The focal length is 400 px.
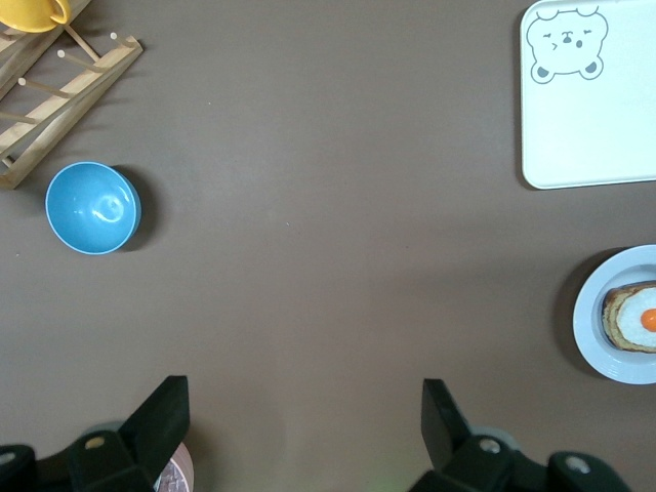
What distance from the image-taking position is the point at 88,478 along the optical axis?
0.089m

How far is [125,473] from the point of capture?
0.285 feet

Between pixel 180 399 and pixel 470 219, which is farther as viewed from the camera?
pixel 470 219

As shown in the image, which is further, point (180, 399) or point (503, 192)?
point (503, 192)

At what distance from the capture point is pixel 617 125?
0.588 metres

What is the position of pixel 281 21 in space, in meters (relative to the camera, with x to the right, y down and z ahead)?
(-0.073, -0.338, 0.580)

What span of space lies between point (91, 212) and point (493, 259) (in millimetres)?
631

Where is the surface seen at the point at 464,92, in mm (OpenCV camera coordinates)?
(199, -235, 589)

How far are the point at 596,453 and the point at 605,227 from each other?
384 mm

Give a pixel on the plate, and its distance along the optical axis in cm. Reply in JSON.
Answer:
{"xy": [588, 320], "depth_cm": 60.4}

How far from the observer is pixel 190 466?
2.119 feet

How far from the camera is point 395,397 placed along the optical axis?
659 millimetres

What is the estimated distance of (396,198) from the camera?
614 millimetres

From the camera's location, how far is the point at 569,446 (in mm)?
665

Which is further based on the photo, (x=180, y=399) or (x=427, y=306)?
(x=427, y=306)

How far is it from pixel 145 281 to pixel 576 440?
0.765 metres

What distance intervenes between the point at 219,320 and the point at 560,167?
0.583 meters

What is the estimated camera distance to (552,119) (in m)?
0.589
